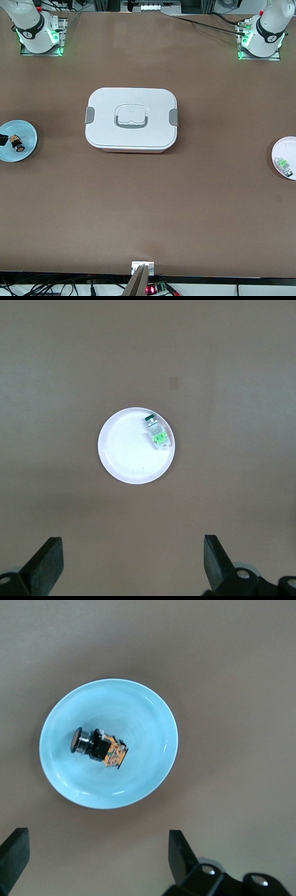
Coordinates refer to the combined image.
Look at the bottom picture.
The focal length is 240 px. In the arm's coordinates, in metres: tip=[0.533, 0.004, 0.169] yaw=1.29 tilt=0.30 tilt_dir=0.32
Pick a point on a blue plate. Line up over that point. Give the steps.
Blue plate: pixel (109, 784)
Going straight down, the gripper lands at: (86, 755)
Error right in the picture ≈ 0.033 m
Error up in the picture ≈ -0.061 m
Picture right, in the arm's axes = (cos(yaw), sin(yaw)) = (cos(1.29), sin(1.29)) = (0.277, 0.961)
Picture up, in the arm's axes = (-sin(yaw), cos(yaw)) = (-0.961, 0.277)
Move = error right × picture right + error up × picture up = 0.033 × (0.277, 0.961) + (-0.061) × (-0.961, 0.277) = (0.068, 0.015) m
Target = tip + move = (0.533, 0.004) + (0.068, 0.015) = (0.601, 0.019) m
Length of the move = √(0.068² + 0.015²) = 0.070 m
Lined up to begin with (within 0.02 m)? 0.070 ≥ 0.02, so no
